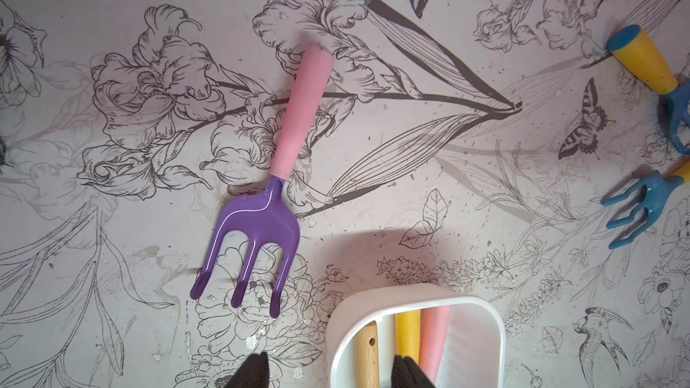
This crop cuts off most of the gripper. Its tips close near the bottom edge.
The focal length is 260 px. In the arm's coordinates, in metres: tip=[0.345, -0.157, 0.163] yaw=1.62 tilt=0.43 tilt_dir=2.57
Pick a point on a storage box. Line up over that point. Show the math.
Storage box: at (373, 303)
Where the gripper would land: (291, 264)
Gap right in the image ≈ 0.065 m
Gap up in the image ≈ -0.026 m
Image right, in the arm's axes = (cos(yaw), sin(yaw)) = (cos(1.62), sin(1.62)) = (-0.049, 0.999)
Image up, in the arm's axes = (-sin(yaw), cos(yaw)) = (-0.999, -0.049)
Move = gap right × image right + gap up × image up = 0.065 × (-0.049, 0.999) + (-0.026) × (-0.999, -0.049) = (0.023, 0.066) m
Goal = tip + move = (0.345, -0.157) + (0.023, 0.066) = (0.368, -0.091) m
Distance to move = √(0.023² + 0.066²) = 0.070 m
Lined up before the move (within 0.02 m)? 0.070 ≥ 0.02, so no
